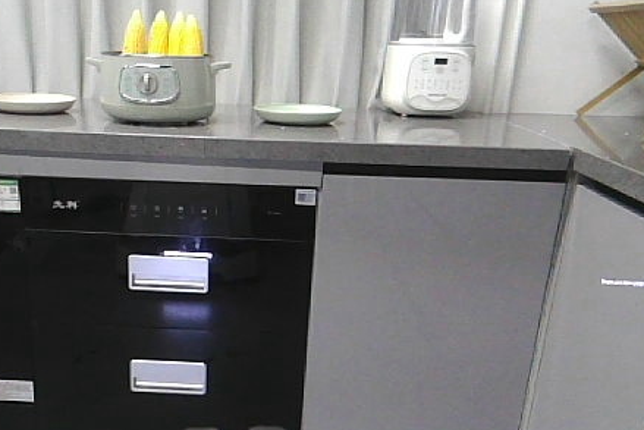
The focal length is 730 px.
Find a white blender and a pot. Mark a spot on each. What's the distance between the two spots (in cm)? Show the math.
White blender: pixel (430, 50), depth ≈ 169.3 cm
Pot: pixel (143, 87), depth ≈ 143.3 cm
Offset across the image ≈ 65.2 cm
Depth offset = 169.3 − 143.3 = 26.0 cm
Straight-line distance = √(offset across the image² + depth offset²) = √(65.2² + 26.0²) = 70.2 cm
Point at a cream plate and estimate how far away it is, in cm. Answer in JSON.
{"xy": [25, 103], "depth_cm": 156.5}
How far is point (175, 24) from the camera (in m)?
1.586
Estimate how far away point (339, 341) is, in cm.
152.2
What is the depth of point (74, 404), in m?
1.616
